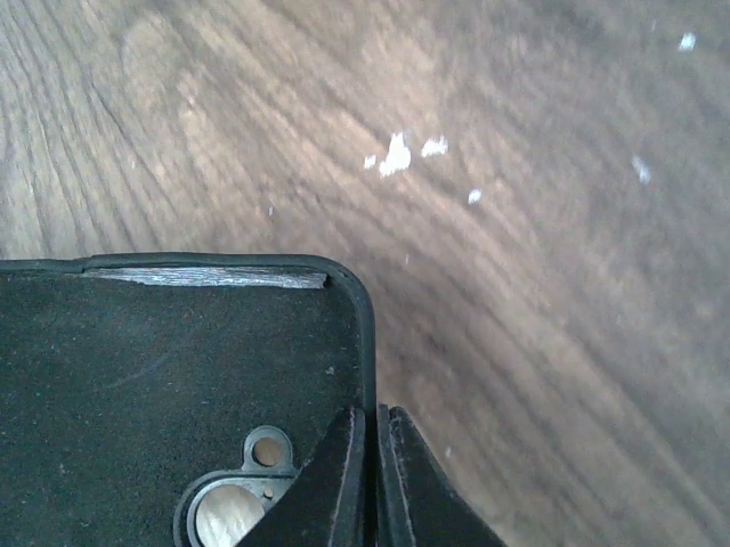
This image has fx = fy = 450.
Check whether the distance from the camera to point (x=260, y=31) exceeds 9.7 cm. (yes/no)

Yes.

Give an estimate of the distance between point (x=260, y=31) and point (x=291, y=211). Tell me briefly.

Best guess: 8.7 cm.

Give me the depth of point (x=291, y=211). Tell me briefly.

The depth is 16.3 cm.

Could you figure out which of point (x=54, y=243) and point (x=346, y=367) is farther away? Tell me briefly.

Point (x=54, y=243) sits farther back.

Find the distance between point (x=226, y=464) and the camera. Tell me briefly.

The camera is 13.4 cm from point (x=226, y=464).

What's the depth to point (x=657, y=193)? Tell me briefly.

I'd estimate 15.3 cm.

